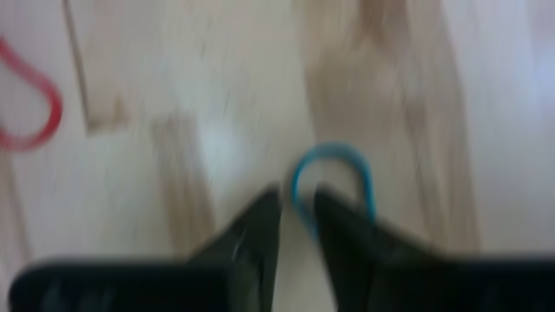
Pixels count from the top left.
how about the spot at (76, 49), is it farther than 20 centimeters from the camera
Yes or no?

no

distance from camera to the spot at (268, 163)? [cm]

Looks like 9.7 centimeters.

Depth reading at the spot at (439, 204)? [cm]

I'd estimate 9.7 centimeters.

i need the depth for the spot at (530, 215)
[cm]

It's 9.6 centimeters away.

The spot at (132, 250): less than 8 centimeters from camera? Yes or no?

no

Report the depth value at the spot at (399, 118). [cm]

About 9.5 centimeters.

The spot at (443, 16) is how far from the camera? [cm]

9.3 centimeters or so.

